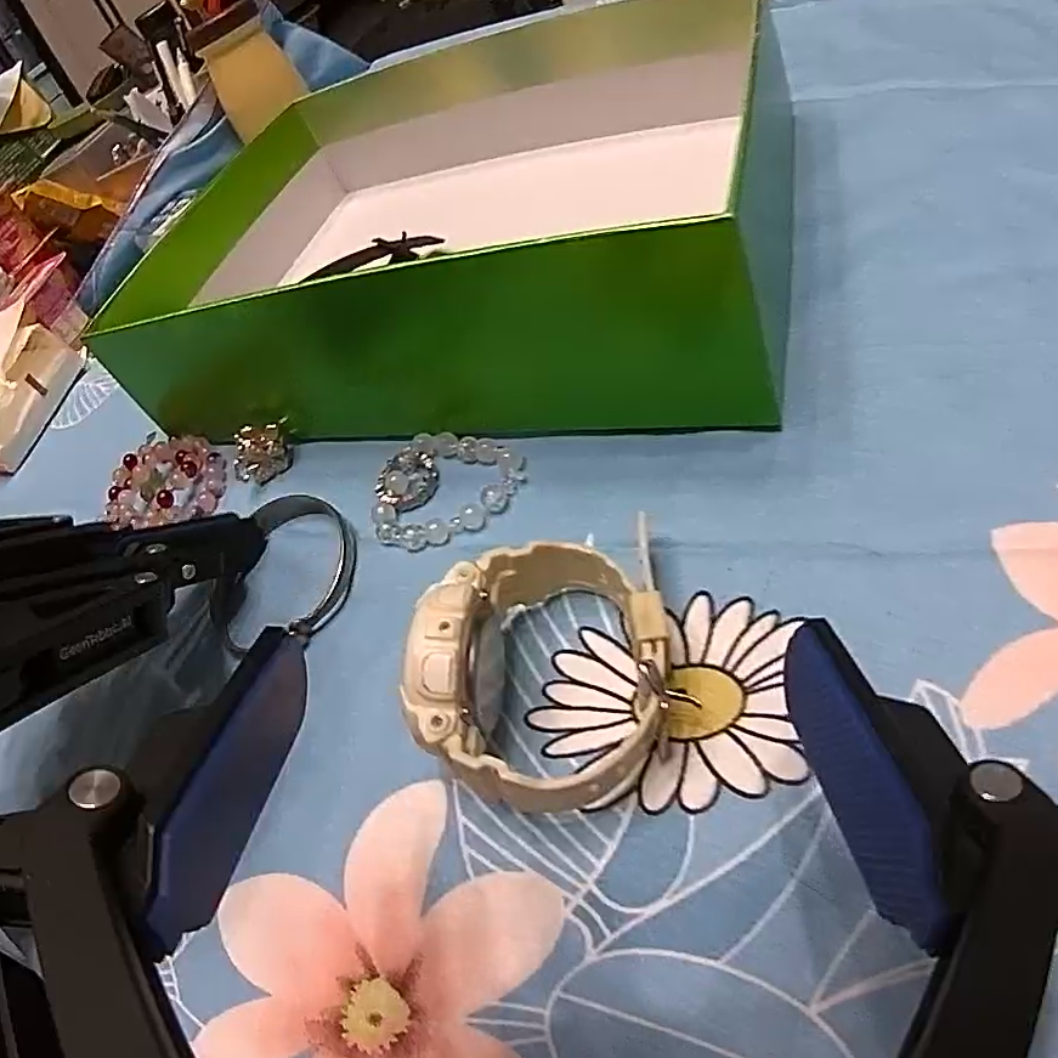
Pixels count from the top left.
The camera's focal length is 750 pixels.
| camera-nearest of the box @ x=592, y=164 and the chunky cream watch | The chunky cream watch |
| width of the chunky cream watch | 6 centimetres |
